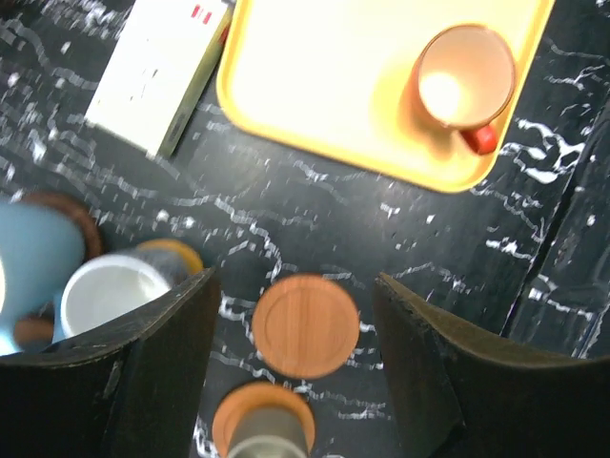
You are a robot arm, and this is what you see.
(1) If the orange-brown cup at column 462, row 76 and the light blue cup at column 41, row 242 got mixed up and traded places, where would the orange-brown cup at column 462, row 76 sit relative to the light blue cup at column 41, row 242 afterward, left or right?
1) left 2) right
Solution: 1
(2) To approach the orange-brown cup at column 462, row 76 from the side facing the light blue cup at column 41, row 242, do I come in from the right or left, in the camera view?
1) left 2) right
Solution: 1
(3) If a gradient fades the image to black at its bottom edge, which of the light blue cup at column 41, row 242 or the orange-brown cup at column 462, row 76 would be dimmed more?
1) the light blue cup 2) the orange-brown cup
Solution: 1
